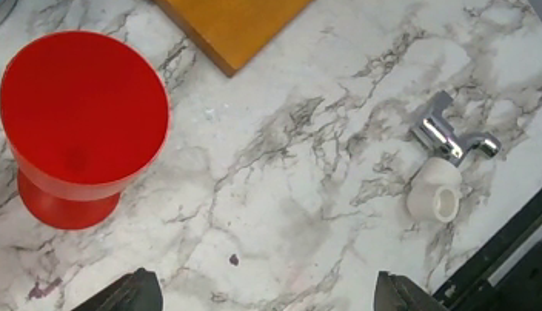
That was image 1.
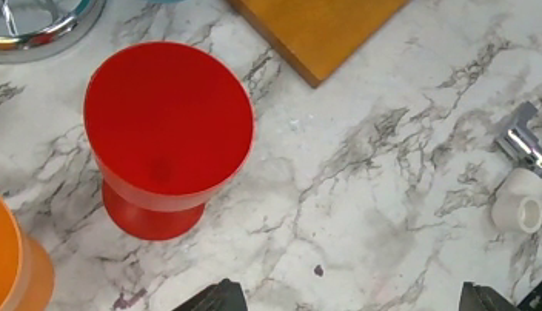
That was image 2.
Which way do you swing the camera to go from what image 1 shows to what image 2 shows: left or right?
left
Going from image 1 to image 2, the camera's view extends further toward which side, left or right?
left
